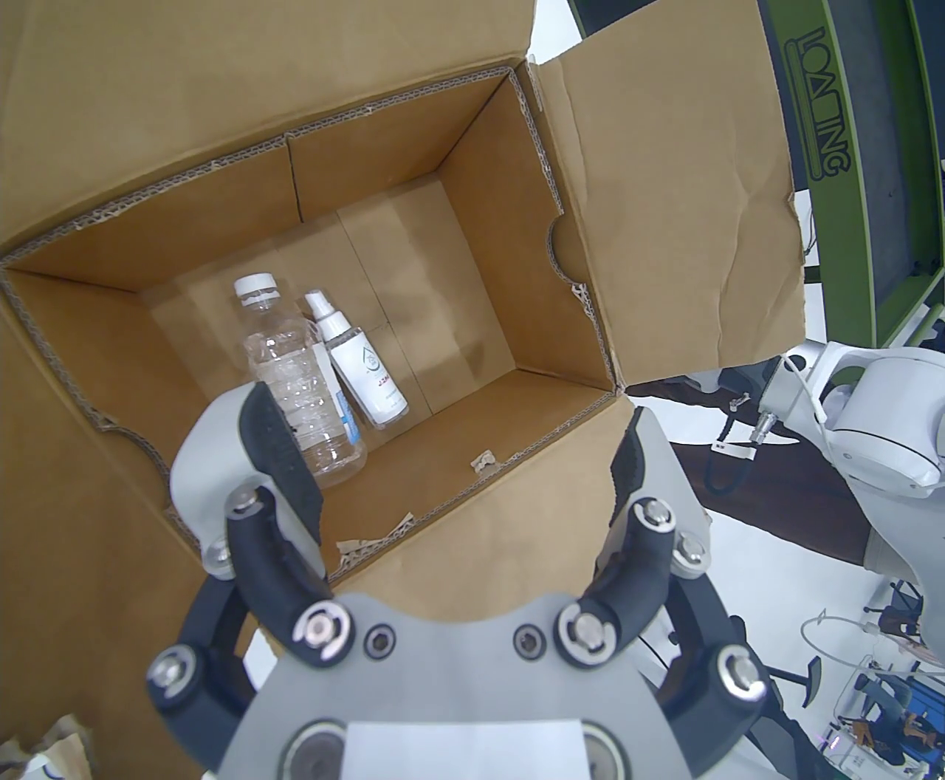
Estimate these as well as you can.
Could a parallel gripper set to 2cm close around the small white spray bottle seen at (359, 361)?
no
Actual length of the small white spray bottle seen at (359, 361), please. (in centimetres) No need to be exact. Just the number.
14
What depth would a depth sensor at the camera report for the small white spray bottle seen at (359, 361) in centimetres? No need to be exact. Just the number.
32
